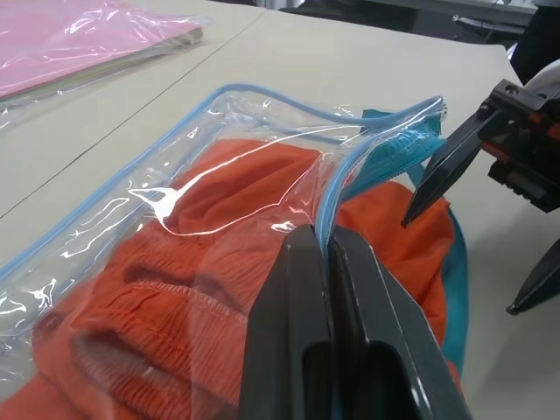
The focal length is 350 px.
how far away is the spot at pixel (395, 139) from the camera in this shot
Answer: 4.4 in
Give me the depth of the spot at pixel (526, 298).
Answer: 5.6 in
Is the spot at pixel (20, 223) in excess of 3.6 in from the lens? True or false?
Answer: true
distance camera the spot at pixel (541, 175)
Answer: 6.6 in
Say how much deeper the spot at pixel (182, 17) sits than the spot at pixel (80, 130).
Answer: 8.1 in
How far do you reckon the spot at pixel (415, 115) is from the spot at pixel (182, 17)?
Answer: 18.7 in
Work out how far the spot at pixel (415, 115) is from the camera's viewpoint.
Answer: 5.3 in
